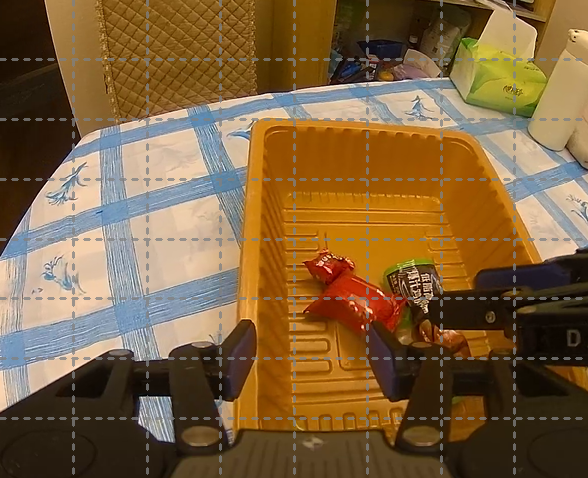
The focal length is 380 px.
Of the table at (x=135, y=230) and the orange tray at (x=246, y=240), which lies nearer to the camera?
The orange tray
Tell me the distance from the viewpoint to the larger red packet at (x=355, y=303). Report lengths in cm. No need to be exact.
Roughly 24 centimetres
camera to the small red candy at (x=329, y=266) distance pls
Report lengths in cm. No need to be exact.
Roughly 28 centimetres
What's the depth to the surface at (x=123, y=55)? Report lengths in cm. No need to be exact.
Roughly 83 centimetres
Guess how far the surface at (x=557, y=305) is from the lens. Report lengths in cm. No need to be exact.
Roughly 10 centimetres
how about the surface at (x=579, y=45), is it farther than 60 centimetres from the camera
No
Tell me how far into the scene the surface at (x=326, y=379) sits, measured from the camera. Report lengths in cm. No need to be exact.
Roughly 24 centimetres
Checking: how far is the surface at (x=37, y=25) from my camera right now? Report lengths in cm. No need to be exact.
Roughly 182 centimetres
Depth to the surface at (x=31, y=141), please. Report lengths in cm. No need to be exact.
Roughly 163 centimetres
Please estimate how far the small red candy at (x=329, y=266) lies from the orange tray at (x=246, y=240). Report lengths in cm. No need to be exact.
Roughly 7 centimetres
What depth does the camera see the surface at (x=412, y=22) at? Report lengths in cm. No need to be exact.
Roughly 123 centimetres
